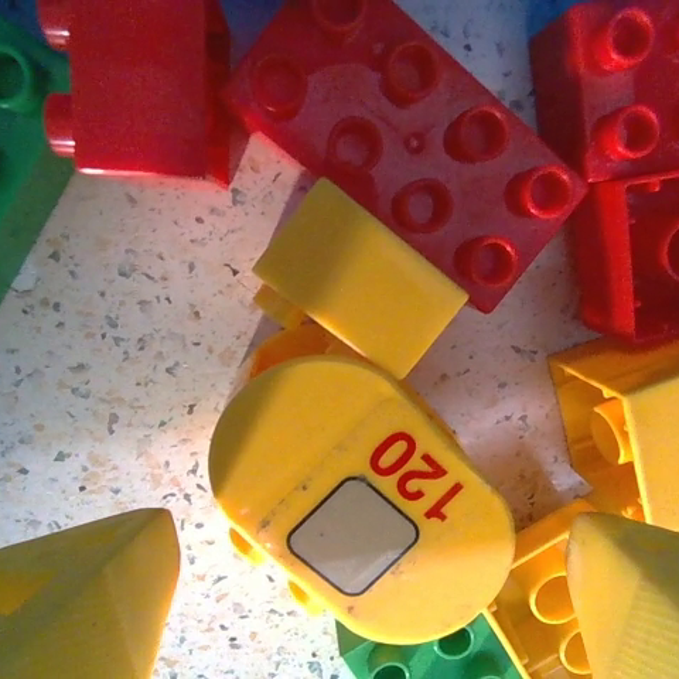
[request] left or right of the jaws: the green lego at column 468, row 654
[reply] right
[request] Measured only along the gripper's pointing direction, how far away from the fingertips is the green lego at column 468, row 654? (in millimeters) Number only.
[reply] 8
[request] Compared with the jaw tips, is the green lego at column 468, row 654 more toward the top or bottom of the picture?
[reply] bottom
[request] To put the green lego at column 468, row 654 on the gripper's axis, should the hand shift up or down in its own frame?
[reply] down
